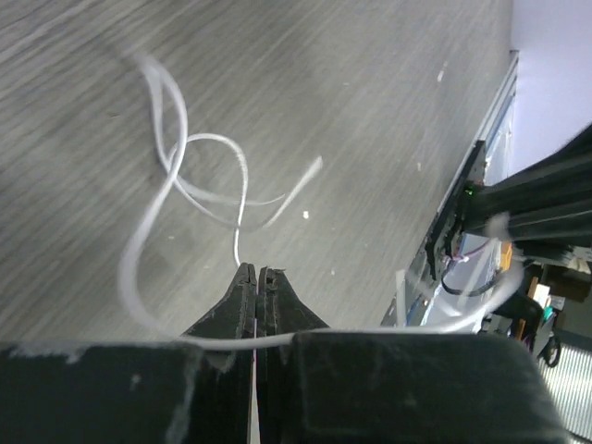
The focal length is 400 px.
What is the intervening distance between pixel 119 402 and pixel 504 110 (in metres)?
0.73

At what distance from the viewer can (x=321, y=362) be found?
0.109 ft

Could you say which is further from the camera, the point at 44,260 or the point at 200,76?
the point at 200,76

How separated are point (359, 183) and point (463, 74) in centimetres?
24.3

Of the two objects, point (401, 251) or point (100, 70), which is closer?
point (100, 70)

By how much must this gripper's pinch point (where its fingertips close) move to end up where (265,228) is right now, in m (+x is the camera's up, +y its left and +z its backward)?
(0.015, 0.003, -0.057)

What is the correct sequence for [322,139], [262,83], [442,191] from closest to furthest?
1. [262,83]
2. [322,139]
3. [442,191]

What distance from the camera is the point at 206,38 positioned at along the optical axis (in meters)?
0.15

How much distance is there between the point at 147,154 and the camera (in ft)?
0.46

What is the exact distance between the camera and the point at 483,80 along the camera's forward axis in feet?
1.68

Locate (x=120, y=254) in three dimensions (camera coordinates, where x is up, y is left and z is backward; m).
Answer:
(-0.012, 0.063, -0.138)

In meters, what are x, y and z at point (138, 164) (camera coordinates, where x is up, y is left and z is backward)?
(0.020, 0.055, -0.136)

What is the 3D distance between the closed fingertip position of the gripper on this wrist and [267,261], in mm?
64

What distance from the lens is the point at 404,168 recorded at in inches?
13.78

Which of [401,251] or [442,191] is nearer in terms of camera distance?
[401,251]

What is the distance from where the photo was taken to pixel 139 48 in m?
0.13

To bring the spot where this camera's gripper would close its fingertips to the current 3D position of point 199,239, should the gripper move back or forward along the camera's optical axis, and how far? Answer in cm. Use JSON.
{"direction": "forward", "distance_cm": 2.0}

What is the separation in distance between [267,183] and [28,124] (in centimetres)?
11.1

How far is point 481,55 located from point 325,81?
0.34 m

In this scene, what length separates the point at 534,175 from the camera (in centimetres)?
11.9

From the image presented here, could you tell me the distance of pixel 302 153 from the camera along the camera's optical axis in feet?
0.72

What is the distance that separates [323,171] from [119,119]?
13.4cm

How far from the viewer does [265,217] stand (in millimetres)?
203

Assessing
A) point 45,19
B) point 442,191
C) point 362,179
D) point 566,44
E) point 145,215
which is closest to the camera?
point 45,19

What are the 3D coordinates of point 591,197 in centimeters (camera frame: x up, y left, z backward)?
(0.6, -7.5, -10.6)

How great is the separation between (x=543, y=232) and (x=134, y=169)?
129 millimetres

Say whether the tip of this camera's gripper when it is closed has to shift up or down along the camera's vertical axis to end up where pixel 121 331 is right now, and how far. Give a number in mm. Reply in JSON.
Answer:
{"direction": "down", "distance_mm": 22}
